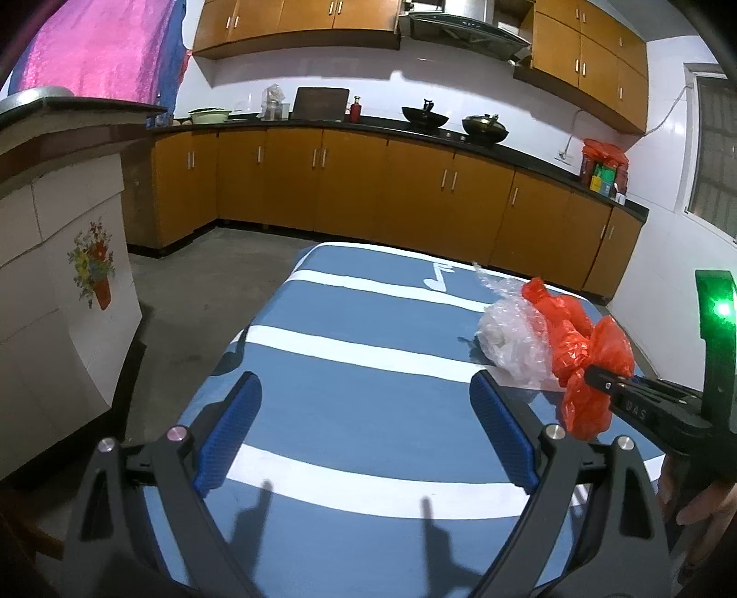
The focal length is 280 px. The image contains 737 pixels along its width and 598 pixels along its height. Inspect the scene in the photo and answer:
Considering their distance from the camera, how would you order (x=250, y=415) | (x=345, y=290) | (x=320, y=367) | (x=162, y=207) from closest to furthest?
1. (x=250, y=415)
2. (x=320, y=367)
3. (x=345, y=290)
4. (x=162, y=207)

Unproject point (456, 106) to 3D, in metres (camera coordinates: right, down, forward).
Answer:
(0.644, -1.415, 1.623)

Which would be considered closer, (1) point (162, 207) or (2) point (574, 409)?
(2) point (574, 409)

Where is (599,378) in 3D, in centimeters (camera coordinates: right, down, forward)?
(17.9, 6.0, 15.8)

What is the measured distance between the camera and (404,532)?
125mm

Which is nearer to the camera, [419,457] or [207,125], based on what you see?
[419,457]

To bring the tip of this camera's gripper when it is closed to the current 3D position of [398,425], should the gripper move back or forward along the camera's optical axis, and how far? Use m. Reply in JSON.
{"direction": "forward", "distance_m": 0.067}

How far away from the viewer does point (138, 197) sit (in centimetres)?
114.0

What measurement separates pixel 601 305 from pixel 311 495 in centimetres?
236.7

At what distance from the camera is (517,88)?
4.729 feet

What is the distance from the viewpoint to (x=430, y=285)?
0.40m

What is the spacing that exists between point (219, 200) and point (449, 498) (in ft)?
6.76

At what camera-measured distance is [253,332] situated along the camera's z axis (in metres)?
0.26

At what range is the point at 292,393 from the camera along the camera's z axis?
0.683 ft

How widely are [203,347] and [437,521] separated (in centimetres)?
97.2

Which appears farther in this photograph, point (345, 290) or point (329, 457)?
point (345, 290)

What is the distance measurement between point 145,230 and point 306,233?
3.506 ft

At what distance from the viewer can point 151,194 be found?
1129 millimetres

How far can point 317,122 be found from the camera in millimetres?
1381

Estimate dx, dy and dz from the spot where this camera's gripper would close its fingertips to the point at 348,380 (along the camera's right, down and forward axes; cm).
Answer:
(-1.5, 3.2, 10.0)

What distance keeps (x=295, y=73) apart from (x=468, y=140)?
1.42m

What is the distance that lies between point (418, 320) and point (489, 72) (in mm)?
2200

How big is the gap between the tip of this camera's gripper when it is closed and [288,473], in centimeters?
9.2

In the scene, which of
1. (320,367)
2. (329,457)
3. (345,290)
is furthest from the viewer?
(345,290)

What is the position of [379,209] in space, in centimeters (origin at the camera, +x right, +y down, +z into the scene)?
(7.2, -53.5, 159.9)

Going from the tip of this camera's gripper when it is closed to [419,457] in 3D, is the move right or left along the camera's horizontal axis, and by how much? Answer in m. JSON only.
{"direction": "right", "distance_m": 0.037}

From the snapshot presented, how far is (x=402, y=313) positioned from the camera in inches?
12.93
